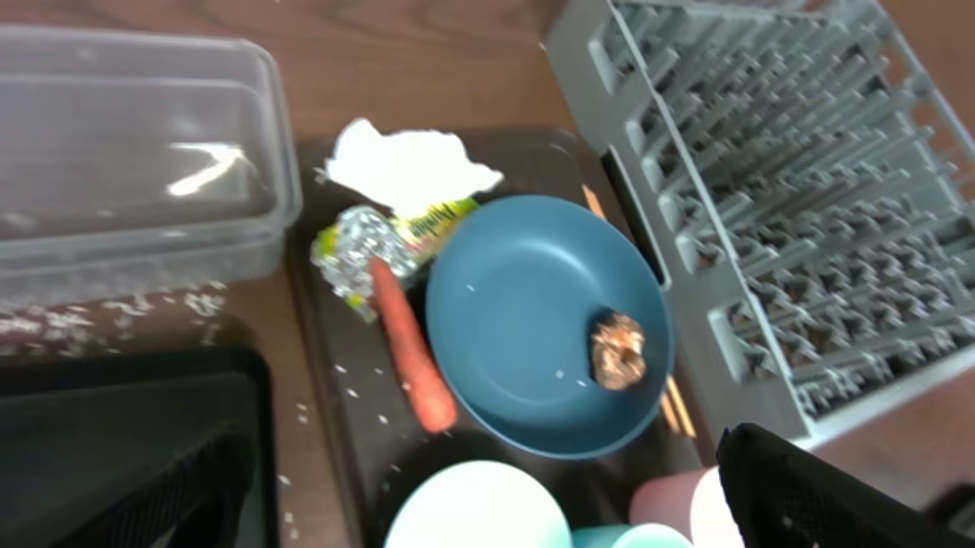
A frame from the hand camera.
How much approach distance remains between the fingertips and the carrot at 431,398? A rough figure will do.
Still 19 cm.
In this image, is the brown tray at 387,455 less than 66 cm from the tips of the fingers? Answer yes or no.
Yes.
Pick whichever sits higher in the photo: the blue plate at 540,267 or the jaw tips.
The blue plate at 540,267 is higher in the photo.
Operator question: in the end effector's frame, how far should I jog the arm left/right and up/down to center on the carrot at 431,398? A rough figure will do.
To center the carrot at 431,398 on the tool axis, the gripper moves 4 cm left and 15 cm down.
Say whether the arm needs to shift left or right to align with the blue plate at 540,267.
Right, as far as I can tell.
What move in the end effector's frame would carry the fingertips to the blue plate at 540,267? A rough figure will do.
Shift 4 cm right, 11 cm down and 32 cm forward.
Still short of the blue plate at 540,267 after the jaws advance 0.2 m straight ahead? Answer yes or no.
Yes.
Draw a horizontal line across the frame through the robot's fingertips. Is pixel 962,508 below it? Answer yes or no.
Yes.
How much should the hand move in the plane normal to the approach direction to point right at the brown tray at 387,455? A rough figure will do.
The alignment correction needed for the brown tray at 387,455 in the gripper frame is 7 cm left and 19 cm down.
